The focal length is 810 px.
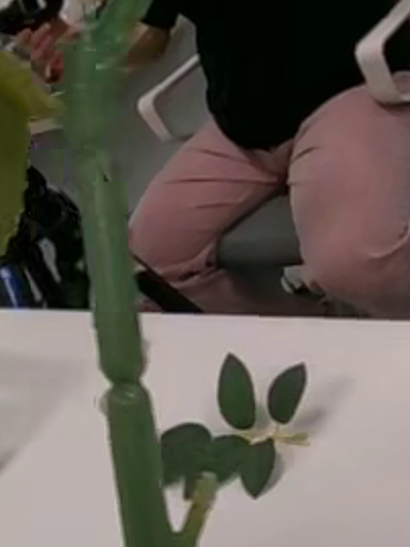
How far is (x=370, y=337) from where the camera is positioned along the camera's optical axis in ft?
1.972

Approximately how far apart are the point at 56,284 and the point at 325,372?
63.6 cm

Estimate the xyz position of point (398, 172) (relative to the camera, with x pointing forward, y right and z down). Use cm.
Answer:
(129.6, 29.8, -15.5)

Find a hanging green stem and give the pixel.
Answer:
(141, 476)

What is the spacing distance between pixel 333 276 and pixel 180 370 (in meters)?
0.607

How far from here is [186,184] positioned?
1.552 meters

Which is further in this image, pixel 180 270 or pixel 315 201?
pixel 180 270

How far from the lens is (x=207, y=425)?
0.601m

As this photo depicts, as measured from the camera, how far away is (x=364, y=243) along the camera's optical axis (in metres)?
1.216

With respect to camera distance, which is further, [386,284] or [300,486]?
[386,284]

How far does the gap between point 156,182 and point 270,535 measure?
116.8 cm

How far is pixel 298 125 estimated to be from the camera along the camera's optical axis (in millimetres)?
1460

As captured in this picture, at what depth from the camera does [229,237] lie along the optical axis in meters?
1.553

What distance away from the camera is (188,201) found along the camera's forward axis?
154.0cm

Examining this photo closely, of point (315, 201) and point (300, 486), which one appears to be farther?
point (315, 201)

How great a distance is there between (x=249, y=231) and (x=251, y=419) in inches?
38.72

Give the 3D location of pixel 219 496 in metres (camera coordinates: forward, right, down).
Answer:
(0.532, 0.009, 0.149)

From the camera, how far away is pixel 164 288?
51.00 inches
